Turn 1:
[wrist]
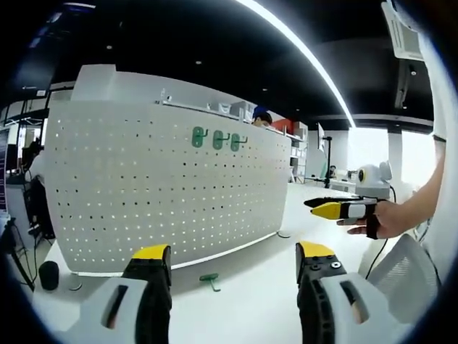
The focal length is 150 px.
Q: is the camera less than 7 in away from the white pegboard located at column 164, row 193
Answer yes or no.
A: No
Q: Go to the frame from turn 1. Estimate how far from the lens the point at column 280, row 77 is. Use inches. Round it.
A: 101 in
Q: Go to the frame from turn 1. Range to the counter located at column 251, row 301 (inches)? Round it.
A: 9 in
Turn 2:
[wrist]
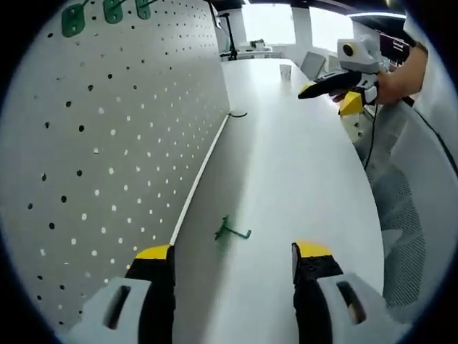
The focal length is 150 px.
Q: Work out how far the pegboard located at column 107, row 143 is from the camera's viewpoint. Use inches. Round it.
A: 4 in
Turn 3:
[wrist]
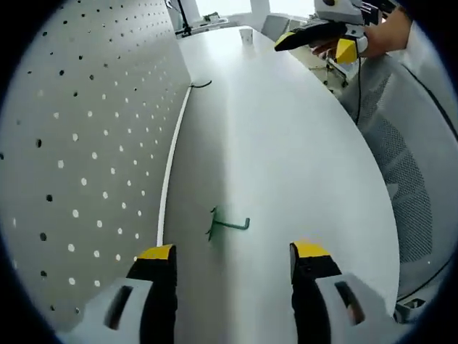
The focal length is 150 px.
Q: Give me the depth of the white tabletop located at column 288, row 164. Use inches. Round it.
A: 8 in
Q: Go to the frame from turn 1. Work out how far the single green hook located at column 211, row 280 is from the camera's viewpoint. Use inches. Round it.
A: 11 in
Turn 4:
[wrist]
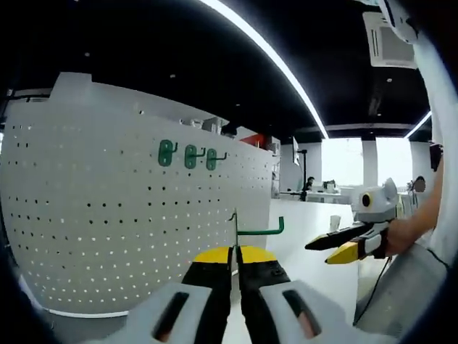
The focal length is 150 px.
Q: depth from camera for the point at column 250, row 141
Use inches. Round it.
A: 177 in
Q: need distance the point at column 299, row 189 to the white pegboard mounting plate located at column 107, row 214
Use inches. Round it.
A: 91 in
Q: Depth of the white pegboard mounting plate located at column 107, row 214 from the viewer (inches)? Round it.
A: 7 in
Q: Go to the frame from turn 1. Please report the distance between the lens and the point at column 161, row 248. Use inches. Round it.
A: 4 in
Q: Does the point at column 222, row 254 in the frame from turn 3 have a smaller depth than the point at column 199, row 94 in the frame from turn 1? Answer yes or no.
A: Yes
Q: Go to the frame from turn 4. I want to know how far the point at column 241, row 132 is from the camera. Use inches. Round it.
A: 168 in
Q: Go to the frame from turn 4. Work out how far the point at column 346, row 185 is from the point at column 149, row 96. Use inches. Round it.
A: 240 in
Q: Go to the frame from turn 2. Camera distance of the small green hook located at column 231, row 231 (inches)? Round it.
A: 8 in
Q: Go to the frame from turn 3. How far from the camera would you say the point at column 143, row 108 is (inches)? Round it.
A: 6 in
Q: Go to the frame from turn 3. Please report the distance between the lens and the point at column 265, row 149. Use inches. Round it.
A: 9 in
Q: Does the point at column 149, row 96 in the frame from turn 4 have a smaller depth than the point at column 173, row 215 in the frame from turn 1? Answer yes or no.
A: No
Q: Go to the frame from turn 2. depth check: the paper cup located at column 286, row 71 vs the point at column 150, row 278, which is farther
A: The paper cup located at column 286, row 71
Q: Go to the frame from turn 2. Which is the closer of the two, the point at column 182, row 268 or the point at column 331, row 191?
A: The point at column 182, row 268
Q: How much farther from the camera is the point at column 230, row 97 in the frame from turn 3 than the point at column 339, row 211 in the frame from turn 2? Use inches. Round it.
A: 4 in
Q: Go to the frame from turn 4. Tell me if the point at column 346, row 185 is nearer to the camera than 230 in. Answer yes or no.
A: Yes
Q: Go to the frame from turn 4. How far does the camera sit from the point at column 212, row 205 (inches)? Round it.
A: 13 in
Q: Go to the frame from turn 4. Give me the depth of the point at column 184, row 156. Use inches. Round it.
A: 11 in
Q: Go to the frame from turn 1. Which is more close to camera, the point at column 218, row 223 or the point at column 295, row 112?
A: The point at column 218, row 223
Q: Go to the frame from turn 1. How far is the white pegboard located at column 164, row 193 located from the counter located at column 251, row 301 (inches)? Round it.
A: 11 in
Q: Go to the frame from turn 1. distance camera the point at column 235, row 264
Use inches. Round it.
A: 14 in
